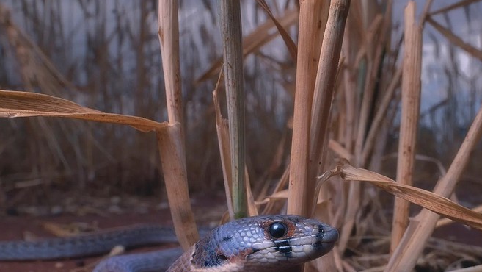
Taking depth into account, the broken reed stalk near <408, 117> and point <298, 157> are 3 cm apart.
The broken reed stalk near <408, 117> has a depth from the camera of 11 cm.
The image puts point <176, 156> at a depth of 10 cm.
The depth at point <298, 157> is 9 cm.
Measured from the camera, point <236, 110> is 10 cm away.
